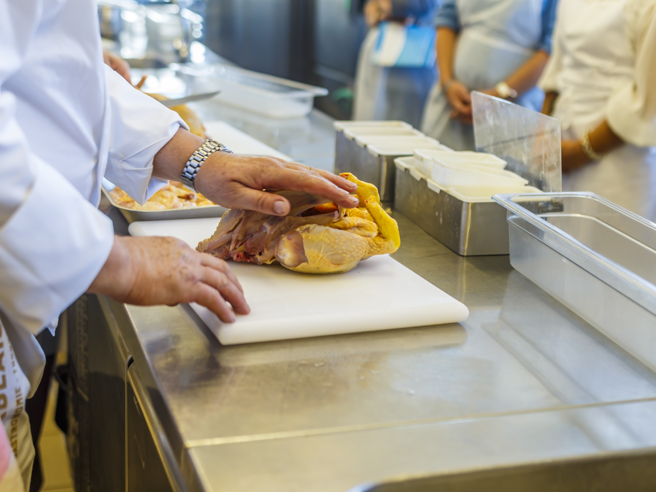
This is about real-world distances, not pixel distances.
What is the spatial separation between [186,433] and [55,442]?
178 centimetres

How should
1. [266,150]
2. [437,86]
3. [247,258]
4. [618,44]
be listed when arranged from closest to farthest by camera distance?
[247,258], [266,150], [618,44], [437,86]

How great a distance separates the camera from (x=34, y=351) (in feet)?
2.77

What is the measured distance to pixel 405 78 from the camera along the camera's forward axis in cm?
339

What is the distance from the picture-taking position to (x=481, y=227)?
3.93ft

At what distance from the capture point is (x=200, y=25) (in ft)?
12.4

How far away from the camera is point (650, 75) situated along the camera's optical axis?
202 cm

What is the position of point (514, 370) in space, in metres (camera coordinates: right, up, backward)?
(0.24, -0.16, -0.84)

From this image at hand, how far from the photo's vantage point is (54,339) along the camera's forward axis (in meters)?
2.00

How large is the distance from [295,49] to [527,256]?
506 cm

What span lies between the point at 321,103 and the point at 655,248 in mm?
4554

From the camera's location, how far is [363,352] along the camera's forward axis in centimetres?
84

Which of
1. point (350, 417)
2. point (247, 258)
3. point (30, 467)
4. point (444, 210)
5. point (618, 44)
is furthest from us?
point (618, 44)

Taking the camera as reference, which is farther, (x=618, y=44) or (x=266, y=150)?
(x=618, y=44)

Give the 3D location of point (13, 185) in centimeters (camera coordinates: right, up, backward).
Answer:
(-31, 6, -63)

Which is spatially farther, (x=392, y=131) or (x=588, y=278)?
(x=392, y=131)

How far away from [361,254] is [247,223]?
0.19 m

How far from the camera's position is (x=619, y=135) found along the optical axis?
215 centimetres

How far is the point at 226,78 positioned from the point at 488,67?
1.14 meters

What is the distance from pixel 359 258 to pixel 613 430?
0.43 m

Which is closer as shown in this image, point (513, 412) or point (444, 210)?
point (513, 412)

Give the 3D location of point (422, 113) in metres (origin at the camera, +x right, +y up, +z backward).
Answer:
(0.50, 0.70, -3.49)

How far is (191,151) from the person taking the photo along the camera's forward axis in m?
1.10
